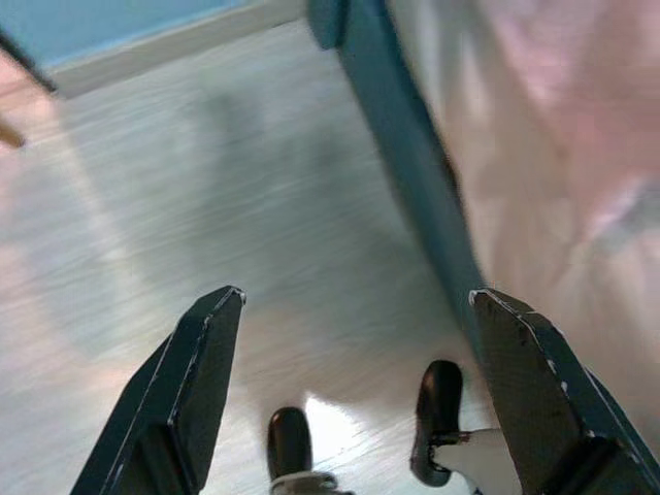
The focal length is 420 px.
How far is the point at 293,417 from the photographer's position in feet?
1.932

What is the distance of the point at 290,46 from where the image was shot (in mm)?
770

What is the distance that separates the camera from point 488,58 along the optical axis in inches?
14.04

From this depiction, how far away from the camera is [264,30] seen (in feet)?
2.444

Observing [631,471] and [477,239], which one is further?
[477,239]

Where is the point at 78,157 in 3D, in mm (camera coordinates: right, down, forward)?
(-405, -140, 669)

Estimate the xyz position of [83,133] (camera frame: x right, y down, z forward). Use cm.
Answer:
(-40.2, -18.0, 67.6)

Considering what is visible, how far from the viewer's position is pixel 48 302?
0.610 m

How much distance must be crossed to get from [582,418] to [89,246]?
0.702 metres

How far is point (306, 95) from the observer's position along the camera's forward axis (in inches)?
29.94

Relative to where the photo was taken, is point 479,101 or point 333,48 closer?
point 479,101

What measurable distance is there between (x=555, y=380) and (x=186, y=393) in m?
0.063

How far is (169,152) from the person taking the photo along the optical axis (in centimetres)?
68.8

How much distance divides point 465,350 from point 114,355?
1.706 ft

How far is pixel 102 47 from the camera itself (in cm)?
60.4

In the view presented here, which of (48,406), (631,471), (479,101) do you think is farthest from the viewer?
(48,406)

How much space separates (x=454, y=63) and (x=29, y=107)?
0.671 m

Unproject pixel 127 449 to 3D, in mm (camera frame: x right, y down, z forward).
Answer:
(-30, 30, 61)

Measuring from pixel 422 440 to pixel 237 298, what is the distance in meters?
0.585

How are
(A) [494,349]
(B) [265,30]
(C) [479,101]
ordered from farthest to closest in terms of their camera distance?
(B) [265,30] → (C) [479,101] → (A) [494,349]

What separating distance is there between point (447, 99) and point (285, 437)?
475mm

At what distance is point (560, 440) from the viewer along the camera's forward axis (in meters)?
0.070

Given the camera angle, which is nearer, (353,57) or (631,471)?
(631,471)
